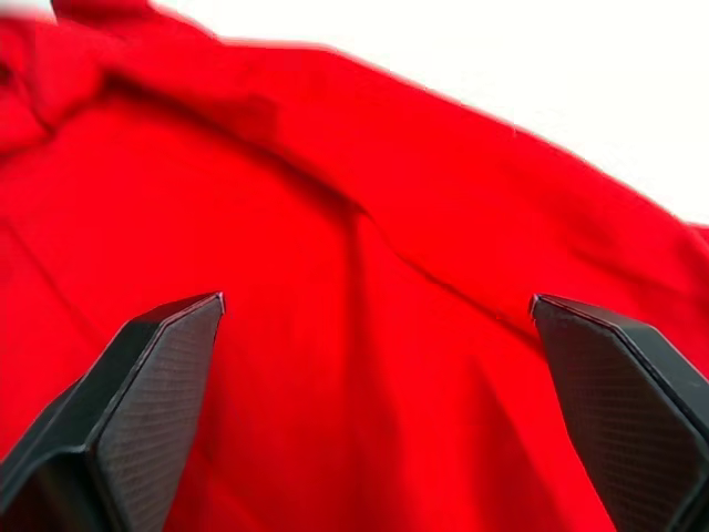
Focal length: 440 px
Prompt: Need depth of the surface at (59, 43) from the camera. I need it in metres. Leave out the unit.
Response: 0.21

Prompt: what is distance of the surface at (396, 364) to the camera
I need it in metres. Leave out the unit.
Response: 0.12

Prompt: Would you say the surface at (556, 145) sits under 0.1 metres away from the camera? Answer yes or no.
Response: No.

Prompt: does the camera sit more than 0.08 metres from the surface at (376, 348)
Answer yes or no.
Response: Yes.

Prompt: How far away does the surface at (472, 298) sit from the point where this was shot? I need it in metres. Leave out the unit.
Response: 0.14

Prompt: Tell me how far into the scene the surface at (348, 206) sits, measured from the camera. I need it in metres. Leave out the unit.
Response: 0.16

